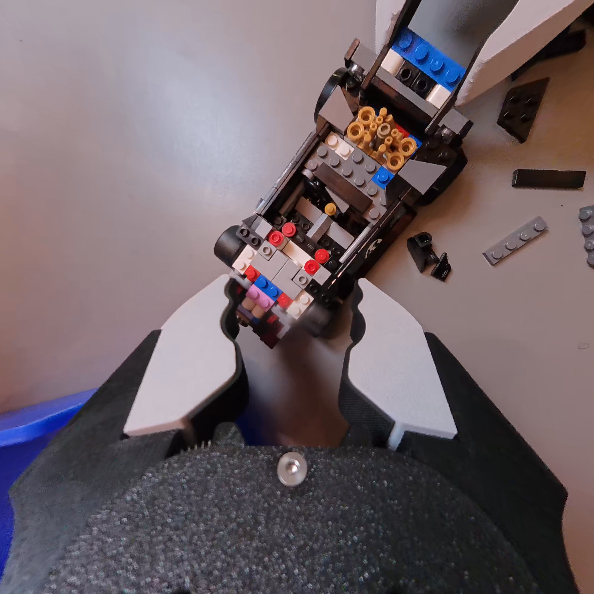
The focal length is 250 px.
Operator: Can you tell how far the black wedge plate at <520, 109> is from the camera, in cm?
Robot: 13.2 centimetres, roughly.
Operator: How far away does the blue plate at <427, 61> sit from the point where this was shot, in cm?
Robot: Depth: 10.5 centimetres.
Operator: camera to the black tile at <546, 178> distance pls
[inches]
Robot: About 5.2 inches.
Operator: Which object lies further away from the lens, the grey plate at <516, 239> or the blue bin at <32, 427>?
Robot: That would be the grey plate.
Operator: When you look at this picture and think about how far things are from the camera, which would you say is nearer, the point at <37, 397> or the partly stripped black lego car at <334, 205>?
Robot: The partly stripped black lego car at <334, 205> is closer.
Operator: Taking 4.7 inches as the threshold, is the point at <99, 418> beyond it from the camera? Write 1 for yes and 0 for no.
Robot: 0
